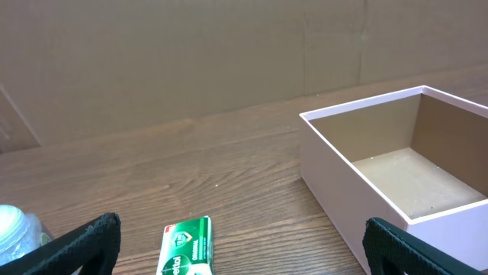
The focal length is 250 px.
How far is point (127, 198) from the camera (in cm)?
38.2
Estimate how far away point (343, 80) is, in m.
0.626
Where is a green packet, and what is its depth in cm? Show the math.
Position in the image: (187, 247)
Endpoints: (162, 245), (212, 245)
Apparent span = 212 - 162 = 50 px
True span: about 5.4 cm
Distance from the camera = focal length * true span / apparent span = 250 * 5.4 / 50 = 27.0 cm
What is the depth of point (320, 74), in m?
0.608
